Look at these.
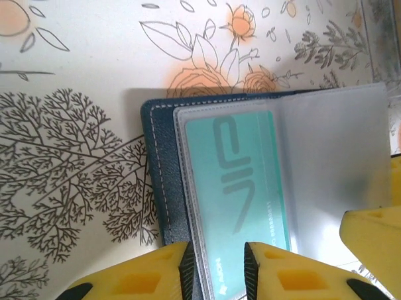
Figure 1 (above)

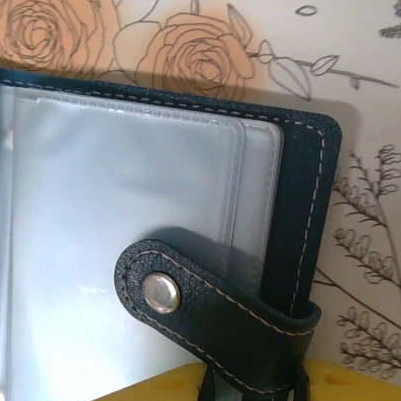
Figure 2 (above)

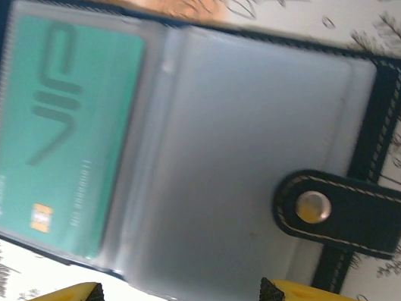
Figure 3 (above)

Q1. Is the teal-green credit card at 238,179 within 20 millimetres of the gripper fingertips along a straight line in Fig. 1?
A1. No.

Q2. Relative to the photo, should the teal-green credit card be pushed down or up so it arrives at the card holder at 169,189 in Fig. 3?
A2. Down.

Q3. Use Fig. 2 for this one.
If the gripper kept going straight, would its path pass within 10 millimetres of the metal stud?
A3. No.

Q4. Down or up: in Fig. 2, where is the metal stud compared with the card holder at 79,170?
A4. Down.

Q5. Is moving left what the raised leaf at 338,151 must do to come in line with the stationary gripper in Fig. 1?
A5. Yes.

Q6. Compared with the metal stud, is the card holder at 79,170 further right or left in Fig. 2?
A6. Left.

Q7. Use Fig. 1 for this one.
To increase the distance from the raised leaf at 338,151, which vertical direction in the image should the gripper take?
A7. Down.

